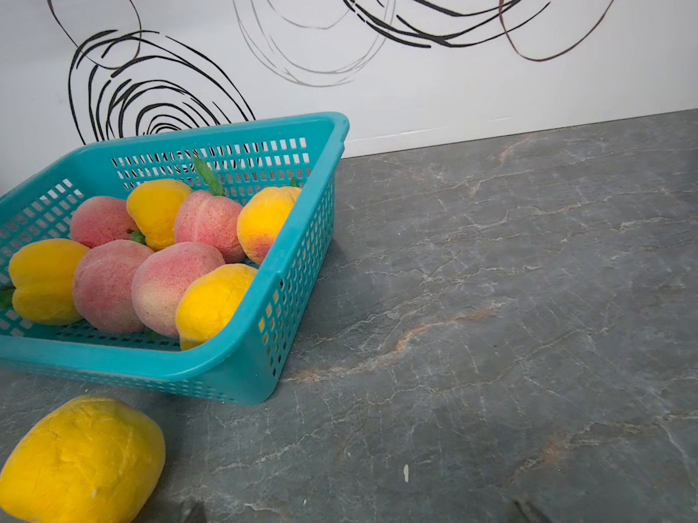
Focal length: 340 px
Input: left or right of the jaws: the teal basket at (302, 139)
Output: Left.
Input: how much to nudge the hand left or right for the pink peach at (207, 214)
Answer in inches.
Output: Left by 5.7 inches.
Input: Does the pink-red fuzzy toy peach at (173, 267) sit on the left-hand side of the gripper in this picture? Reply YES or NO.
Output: YES.
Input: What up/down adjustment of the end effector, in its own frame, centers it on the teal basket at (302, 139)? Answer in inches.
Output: Up by 2.2 inches.
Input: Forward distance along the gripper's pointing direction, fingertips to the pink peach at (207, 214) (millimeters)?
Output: 250 millimeters.
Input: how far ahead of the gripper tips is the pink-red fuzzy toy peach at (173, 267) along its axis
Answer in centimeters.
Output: 18.1 centimeters.
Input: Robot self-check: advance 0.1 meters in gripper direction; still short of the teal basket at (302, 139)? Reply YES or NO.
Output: YES.
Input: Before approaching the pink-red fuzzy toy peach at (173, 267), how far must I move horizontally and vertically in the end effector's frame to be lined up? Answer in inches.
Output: Left by 5.8 inches and down by 0.8 inches.
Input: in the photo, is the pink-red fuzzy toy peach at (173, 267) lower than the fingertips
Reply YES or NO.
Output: NO.
